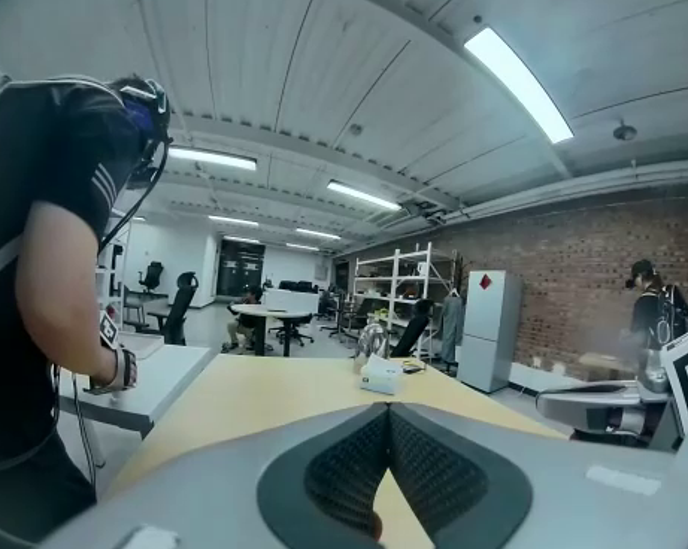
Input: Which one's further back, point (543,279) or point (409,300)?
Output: point (409,300)
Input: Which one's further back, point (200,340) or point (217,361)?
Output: point (200,340)
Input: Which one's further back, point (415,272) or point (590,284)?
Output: point (415,272)
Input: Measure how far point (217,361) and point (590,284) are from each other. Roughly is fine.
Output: approx. 11 ft
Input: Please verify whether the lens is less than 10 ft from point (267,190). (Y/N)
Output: N
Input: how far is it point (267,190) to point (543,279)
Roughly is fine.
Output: approx. 16 ft
